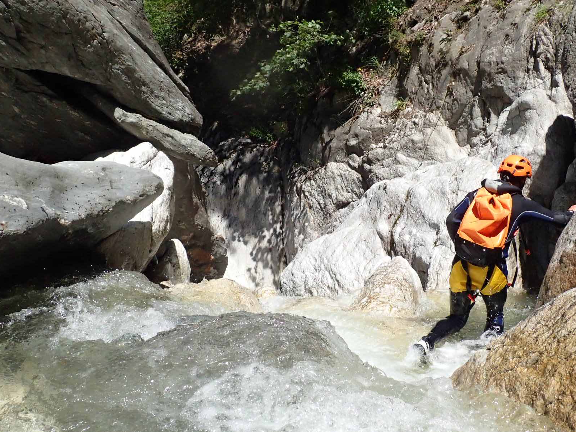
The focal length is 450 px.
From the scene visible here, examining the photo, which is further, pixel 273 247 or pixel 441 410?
pixel 273 247

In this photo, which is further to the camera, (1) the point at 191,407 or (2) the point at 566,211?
(2) the point at 566,211

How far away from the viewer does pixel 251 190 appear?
12.3m

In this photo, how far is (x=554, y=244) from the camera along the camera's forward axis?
5639 mm

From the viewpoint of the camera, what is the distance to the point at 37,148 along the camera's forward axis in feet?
22.6

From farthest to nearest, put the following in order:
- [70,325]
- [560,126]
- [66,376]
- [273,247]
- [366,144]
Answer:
[273,247] → [366,144] → [560,126] → [70,325] → [66,376]

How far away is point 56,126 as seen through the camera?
6.90 metres

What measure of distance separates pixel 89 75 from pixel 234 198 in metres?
6.19

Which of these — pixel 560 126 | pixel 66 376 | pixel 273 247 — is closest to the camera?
pixel 66 376

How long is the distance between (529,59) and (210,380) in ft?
23.4

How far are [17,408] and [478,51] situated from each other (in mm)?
8446

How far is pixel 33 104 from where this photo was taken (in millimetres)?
6516

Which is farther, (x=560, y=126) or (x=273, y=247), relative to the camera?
(x=273, y=247)

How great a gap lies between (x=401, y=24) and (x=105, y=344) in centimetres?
927

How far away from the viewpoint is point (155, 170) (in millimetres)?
7190

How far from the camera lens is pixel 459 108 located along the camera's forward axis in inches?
327

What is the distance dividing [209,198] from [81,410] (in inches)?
413

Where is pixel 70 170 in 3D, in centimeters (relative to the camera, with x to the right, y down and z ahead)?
(-240, -51, 512)

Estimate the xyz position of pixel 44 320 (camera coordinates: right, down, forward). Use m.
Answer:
(-2.09, 0.90, 3.99)

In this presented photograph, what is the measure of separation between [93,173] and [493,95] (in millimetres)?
6462

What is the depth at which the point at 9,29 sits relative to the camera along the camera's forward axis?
18.6 ft

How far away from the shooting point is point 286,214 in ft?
37.7

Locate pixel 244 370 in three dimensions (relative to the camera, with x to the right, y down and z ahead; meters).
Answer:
(-0.28, 0.99, 2.92)
